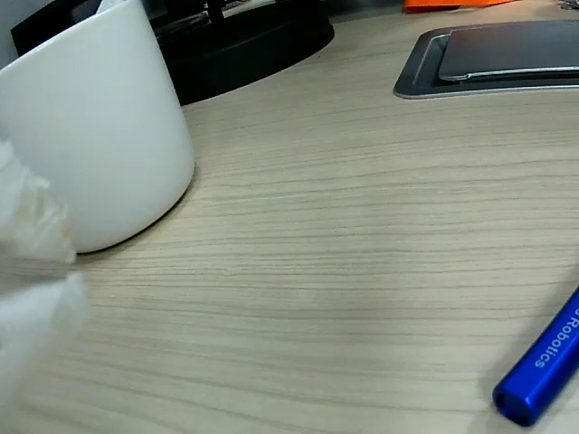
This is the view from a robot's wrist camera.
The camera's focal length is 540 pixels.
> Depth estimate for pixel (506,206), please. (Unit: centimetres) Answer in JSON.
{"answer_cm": 14.8}
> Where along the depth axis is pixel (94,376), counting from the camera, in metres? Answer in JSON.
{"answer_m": 0.140}
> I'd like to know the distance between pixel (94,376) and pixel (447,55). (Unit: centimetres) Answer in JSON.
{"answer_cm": 22.7}
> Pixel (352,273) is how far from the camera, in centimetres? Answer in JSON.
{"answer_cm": 14.5}
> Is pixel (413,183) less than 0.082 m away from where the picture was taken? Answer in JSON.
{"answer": false}
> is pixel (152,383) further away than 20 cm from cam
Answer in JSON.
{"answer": false}
